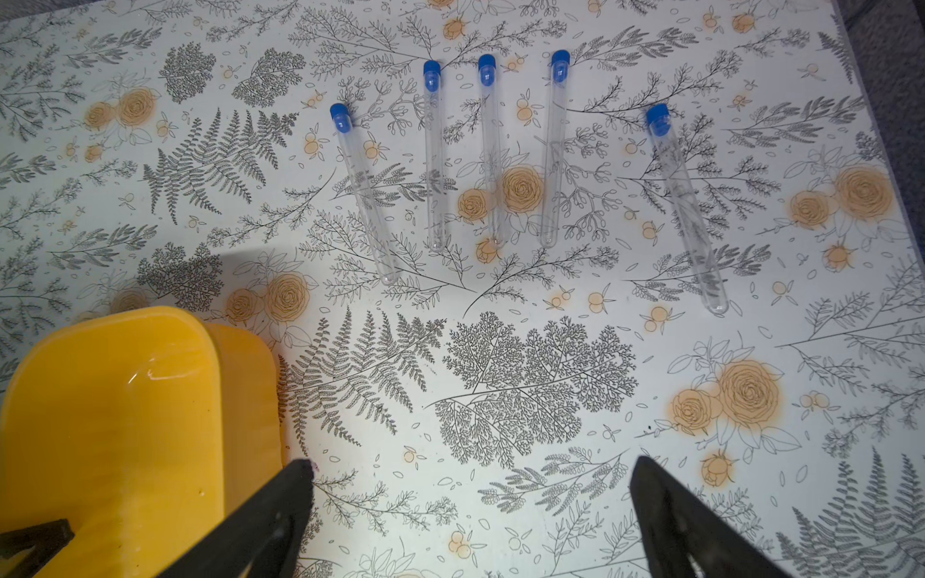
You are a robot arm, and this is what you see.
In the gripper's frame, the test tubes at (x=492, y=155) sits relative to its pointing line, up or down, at 6.1 cm up.
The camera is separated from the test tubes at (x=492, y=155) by 27.7 cm.
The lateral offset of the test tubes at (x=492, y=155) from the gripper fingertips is 2.0 cm to the right.
